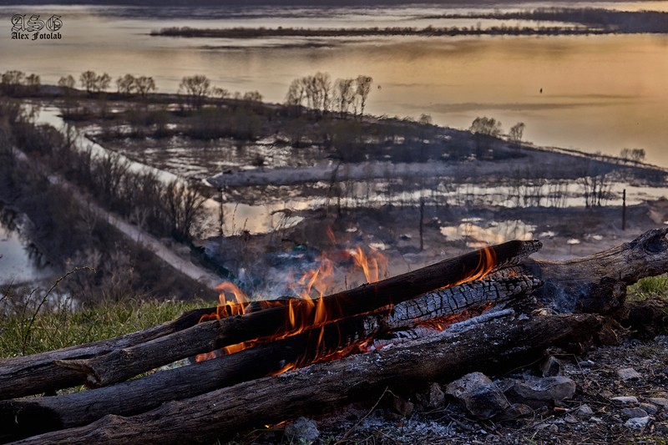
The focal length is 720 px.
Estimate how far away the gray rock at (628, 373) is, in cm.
479.3
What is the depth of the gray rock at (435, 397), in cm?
437.1
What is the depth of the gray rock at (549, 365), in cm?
469.5
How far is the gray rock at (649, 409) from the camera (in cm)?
430.5
